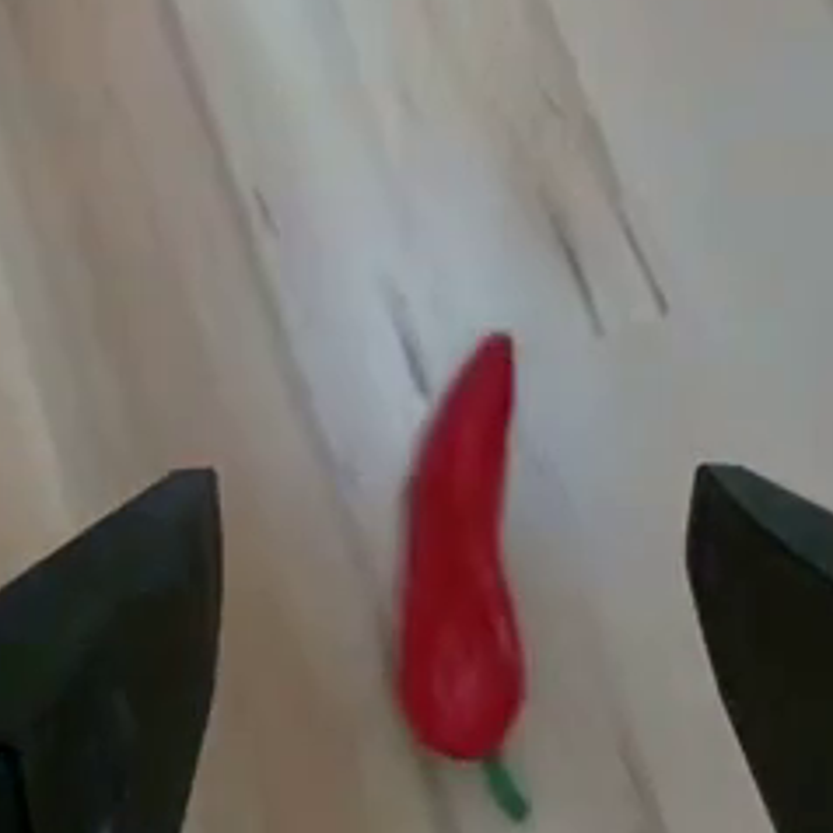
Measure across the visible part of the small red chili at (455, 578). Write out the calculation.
True size: about 1.3 cm
Edges: (404, 580), (502, 577)
Size in the image = sqrt((502 - 404)^2 + (580 - 577)^2) = 98 px
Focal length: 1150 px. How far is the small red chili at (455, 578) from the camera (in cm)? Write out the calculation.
Distance = focal length * true size / size in the image = 1150 * 1.3 / 98 = 15.3 cm
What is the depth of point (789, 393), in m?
0.165
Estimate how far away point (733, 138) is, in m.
0.172
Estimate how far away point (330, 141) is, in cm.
16.6
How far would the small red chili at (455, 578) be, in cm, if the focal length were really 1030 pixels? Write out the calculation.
Distance = focal length * true size / size in the image = 1030 * 1.3 / 98 = 13.7 cm
